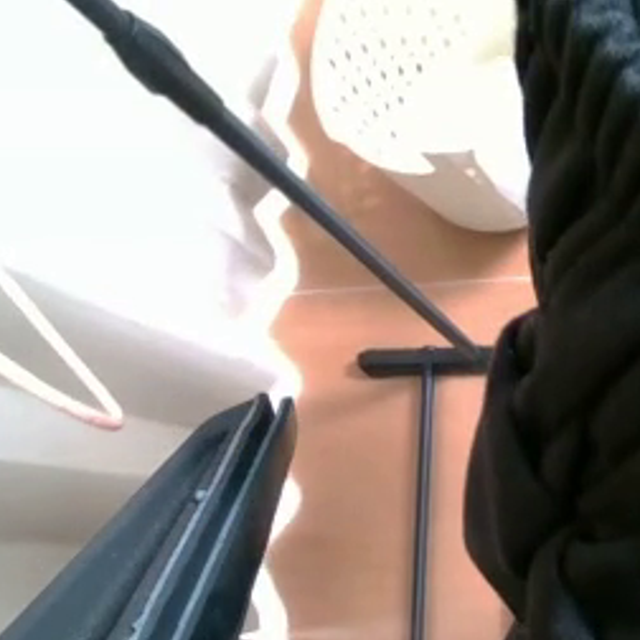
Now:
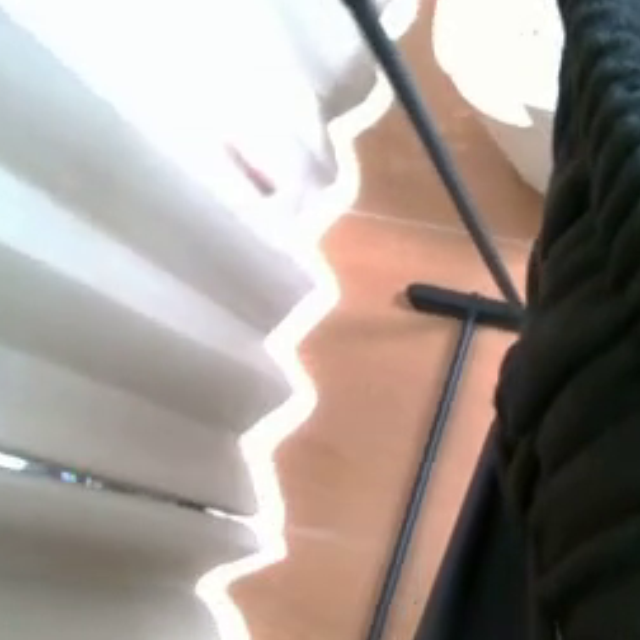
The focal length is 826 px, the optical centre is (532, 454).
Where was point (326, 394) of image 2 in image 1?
[306, 485]
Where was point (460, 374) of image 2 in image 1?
[432, 432]
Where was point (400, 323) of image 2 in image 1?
[361, 394]
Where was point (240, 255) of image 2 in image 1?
[182, 373]
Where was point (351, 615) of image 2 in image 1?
out of view
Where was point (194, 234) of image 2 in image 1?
[128, 368]
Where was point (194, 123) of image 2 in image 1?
[99, 258]
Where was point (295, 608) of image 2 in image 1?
out of view
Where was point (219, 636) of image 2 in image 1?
out of view
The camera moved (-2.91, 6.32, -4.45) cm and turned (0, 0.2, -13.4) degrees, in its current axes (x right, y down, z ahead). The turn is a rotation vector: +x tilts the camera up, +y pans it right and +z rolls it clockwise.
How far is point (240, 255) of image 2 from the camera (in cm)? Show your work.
In image 1: (182, 373)
Lens distortion: small
Without the rotation = (182, 373) rotated by (0, -0.2, 13.4) degrees = (207, 294)
Parallax in y = 294 - 255 = 39 px
Pixels from centre = 294 - 454 = -160 px
Depth = (focal length * move down - pixels from centre * move ahead) / parallax = (826 * 6.32 - (-160) * (-4.45)) / 39 = (5220.32 - 712) / 39 = 4508.32 / 39 = 115.6 cm
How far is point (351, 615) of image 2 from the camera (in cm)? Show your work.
In image 1: out of view, so can't triangulate
Estimated depth ≈ 127.8 cm
